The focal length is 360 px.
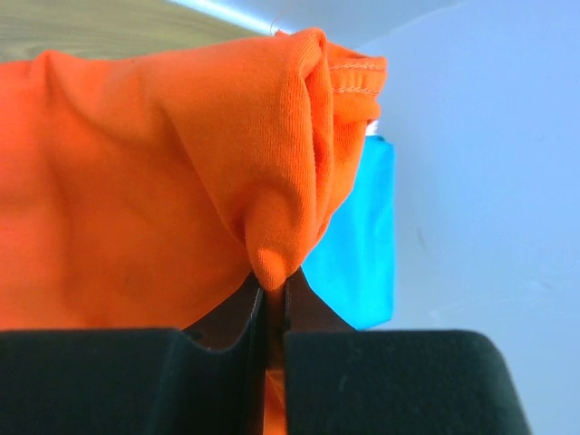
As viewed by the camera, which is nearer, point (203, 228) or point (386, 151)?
point (203, 228)

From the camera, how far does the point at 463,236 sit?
1.369ft

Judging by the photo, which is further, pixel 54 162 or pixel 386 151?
pixel 386 151

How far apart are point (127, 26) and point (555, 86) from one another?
1.265 ft

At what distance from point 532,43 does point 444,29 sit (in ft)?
0.30

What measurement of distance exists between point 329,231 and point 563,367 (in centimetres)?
29.8

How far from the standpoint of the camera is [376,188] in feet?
1.18

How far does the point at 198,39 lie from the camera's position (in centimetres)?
30.0

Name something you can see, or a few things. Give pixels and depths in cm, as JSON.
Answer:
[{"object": "teal t-shirt", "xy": [362, 245], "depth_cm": 32.6}, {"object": "orange-red t-shirt", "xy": [163, 199], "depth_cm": 14.7}]

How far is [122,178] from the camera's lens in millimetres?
151

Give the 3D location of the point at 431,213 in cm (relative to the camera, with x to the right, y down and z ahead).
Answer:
(17.2, -0.7, 43.7)

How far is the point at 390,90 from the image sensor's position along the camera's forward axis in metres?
0.45

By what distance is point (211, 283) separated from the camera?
0.475 feet

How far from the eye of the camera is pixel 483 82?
38.1cm

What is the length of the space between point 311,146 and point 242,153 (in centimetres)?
2.1

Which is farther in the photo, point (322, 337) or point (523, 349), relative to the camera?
point (523, 349)

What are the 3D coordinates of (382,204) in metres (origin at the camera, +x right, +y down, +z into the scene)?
(0.092, -0.015, 0.363)

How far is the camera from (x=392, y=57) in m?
0.44
